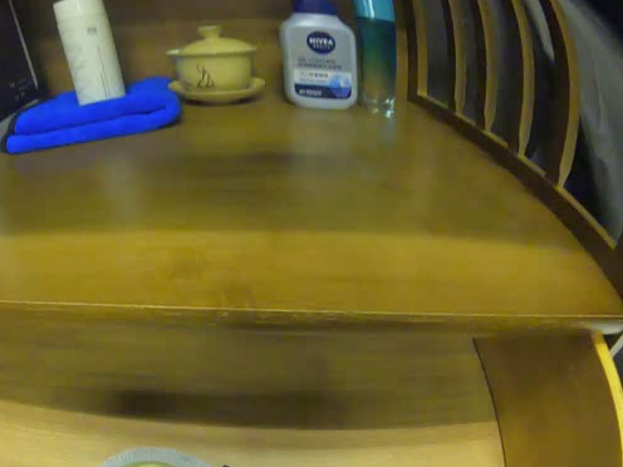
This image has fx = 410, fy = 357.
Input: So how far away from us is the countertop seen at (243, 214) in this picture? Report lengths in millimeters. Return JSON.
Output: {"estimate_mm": 188}
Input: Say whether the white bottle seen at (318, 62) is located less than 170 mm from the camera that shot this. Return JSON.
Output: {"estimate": false}
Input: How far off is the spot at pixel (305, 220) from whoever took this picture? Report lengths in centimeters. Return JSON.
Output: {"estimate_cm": 18.8}
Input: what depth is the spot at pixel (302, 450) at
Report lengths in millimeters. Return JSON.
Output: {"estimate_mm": 196}
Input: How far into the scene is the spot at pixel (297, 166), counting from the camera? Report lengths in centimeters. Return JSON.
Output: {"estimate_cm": 23.8}
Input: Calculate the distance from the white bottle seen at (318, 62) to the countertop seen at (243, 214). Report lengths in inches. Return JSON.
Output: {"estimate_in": 8.4}
